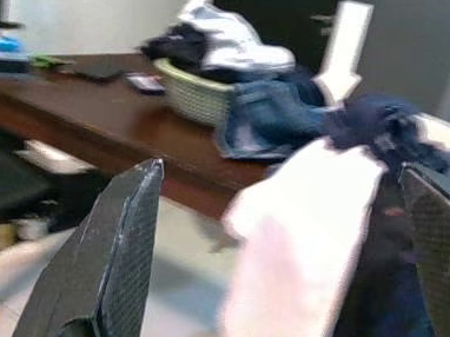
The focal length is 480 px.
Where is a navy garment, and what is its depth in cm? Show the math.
Location: (374, 120)
Edges: (338, 109), (449, 162)
Size in pixels = sqrt((449 - 338)^2 + (162 - 109)^2) = 123 px
True size: about 17.4 cm
Distance = focal length * true size / size in pixels = 480 * 17.4 / 123 = 67.9 cm
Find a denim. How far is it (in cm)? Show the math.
Location: (270, 121)
Edges: (226, 118), (323, 122)
Size in pixels = sqrt((323 - 226)^2 + (122 - 118)^2) = 97 px
True size: about 15.6 cm
Distance = focal length * true size / size in pixels = 480 * 15.6 / 97 = 77.2 cm
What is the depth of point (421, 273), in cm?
9.9
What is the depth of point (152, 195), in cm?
9.9
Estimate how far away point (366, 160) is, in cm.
66.2
